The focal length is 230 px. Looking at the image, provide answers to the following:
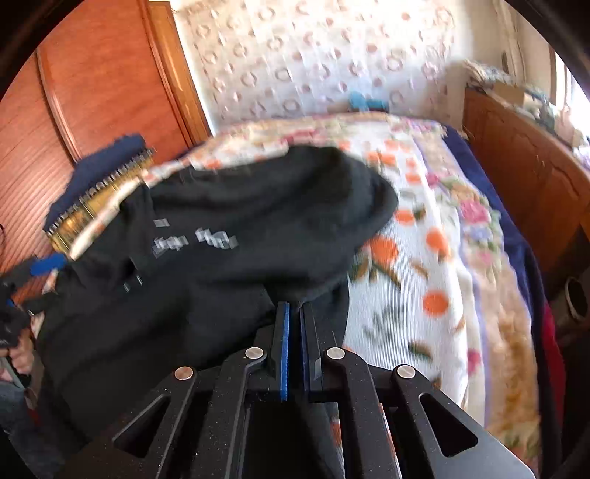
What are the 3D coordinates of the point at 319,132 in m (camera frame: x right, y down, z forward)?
(0.117, -0.541, 0.929)

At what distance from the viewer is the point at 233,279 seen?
0.431ft

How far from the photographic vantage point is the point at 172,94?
953mm

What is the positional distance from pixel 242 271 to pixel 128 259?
11.0 centimetres

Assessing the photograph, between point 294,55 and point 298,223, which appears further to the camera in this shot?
point 294,55

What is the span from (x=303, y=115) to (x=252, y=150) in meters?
1.294

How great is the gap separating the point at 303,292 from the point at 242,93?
7.392 ft

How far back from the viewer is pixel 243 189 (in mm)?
191

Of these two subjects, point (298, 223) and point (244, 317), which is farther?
point (298, 223)

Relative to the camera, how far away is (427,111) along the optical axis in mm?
1429

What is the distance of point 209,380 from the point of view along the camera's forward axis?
0.063 meters

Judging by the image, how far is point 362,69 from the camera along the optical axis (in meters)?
1.371

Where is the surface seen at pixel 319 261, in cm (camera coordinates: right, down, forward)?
(1.5, 0.6, 13.3)

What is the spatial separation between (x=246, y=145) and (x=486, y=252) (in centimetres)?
94.4

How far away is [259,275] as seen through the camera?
0.130m

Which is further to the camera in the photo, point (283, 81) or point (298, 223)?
point (283, 81)

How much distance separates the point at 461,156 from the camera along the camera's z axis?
68.5 centimetres
